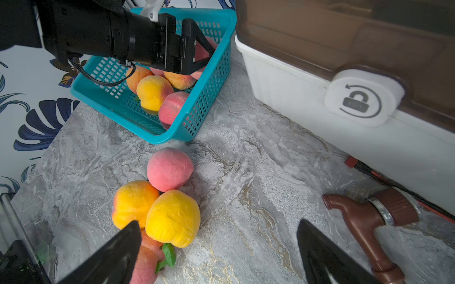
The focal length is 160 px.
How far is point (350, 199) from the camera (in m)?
0.211
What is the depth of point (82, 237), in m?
0.347
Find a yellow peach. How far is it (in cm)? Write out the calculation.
Pixel: (154, 89)
Edge pixels: (142, 107), (163, 77)
Apparent size = √((163 - 142)² + (107 - 77)²) = 37 px
True size ≈ 7.5 cm
Depth = focal length · true size / apparent size = 160 · 7.5 / 37 = 32.4 cm
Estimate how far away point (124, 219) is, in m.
0.254
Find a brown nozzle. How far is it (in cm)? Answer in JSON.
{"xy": [364, 216], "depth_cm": 19.6}
